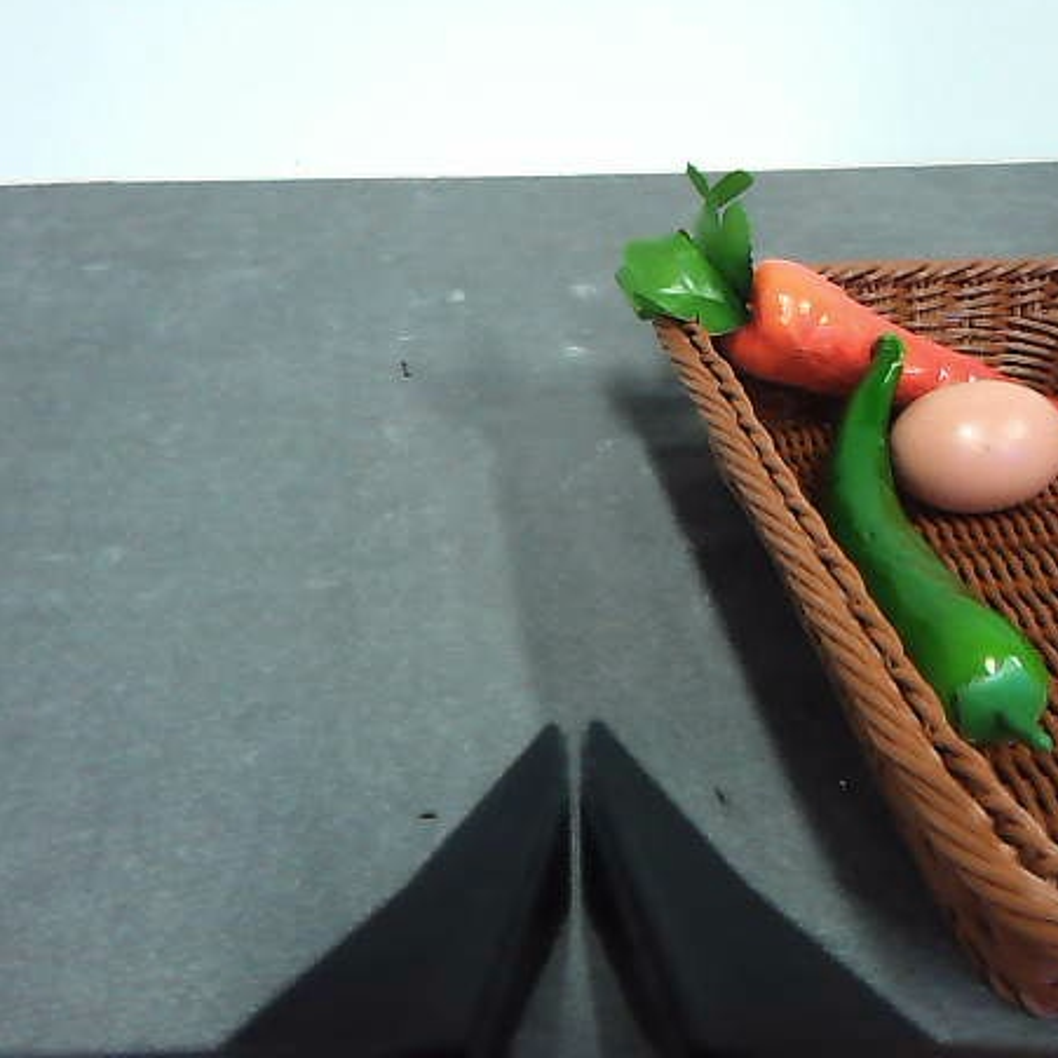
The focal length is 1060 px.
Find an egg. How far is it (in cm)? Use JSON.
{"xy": [977, 446], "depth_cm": 34.3}
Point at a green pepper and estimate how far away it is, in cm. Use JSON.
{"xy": [984, 669], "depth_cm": 25.1}
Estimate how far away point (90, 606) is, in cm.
33.8
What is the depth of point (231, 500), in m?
0.39
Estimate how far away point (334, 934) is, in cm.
24.2
